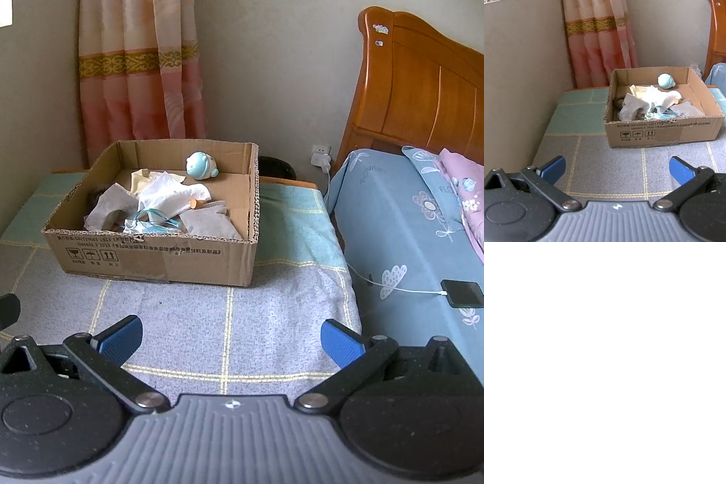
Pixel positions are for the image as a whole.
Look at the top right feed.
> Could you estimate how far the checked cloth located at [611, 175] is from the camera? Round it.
It's about 30 centimetres away.
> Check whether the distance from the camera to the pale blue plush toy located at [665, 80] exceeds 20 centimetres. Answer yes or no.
yes
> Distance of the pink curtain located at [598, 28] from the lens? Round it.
It's about 64 centimetres away.
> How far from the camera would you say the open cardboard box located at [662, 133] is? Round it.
Approximately 31 centimetres.
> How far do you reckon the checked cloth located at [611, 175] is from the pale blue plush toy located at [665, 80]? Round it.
Just about 32 centimetres.
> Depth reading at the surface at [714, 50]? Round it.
Its depth is about 84 centimetres.
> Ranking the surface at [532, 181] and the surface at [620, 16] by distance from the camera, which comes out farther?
The surface at [620, 16].
